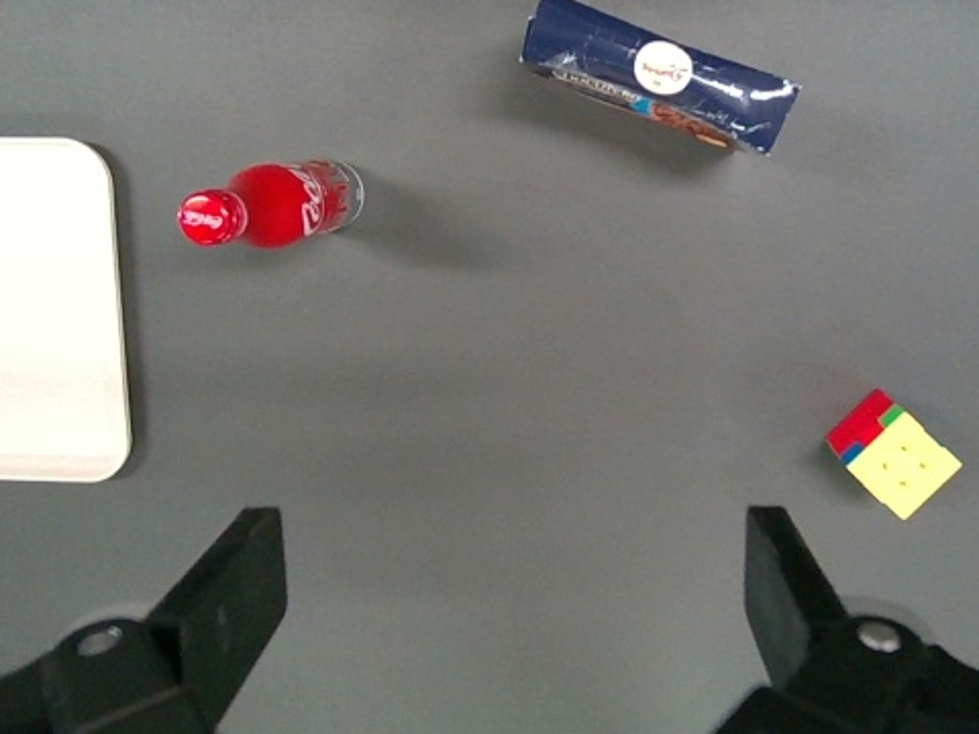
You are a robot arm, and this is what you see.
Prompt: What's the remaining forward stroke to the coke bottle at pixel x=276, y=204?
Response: Roughly 12.0 in ahead of the tips.

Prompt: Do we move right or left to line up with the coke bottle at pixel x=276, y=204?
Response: Left for the coke bottle at pixel x=276, y=204.

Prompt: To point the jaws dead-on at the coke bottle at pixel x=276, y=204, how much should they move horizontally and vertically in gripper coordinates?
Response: You'd move 6.0 in to the left and 1.6 in up.

